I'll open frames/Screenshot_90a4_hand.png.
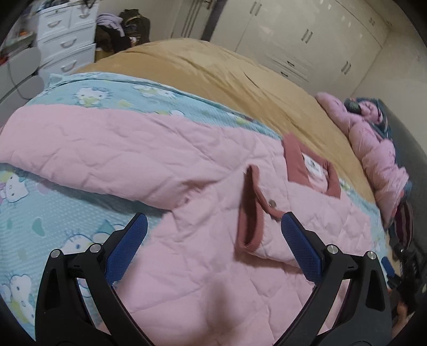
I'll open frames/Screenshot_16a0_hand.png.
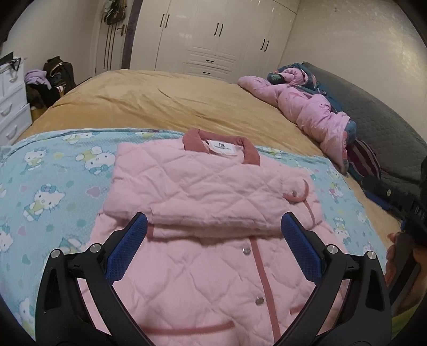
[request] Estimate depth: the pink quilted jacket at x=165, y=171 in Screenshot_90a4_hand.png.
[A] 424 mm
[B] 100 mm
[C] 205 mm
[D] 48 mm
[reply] C
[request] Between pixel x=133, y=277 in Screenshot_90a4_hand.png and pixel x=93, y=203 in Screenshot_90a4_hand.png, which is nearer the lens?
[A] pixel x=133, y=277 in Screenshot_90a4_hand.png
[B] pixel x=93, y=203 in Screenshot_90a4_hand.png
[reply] A
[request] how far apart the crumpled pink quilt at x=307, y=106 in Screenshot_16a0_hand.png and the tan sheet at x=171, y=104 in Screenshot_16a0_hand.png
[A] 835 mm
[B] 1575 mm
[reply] A
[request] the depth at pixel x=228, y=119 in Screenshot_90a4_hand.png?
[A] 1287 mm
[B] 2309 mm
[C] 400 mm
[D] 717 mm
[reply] C
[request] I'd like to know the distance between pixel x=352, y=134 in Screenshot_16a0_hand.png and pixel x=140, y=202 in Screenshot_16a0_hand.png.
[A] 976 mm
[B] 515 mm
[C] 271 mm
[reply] A
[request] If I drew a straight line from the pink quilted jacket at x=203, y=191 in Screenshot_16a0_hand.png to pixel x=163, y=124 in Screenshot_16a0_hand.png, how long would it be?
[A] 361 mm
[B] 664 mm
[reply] A
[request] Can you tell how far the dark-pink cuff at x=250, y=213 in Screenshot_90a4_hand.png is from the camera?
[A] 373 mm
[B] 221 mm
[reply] B
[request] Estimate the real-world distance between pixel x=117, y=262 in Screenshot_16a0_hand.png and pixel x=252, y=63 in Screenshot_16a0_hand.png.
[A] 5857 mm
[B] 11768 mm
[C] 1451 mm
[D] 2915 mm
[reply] D
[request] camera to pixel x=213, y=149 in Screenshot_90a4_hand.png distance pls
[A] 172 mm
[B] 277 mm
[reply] B
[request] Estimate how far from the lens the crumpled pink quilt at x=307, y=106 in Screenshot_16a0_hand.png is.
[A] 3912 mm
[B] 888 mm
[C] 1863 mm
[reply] B
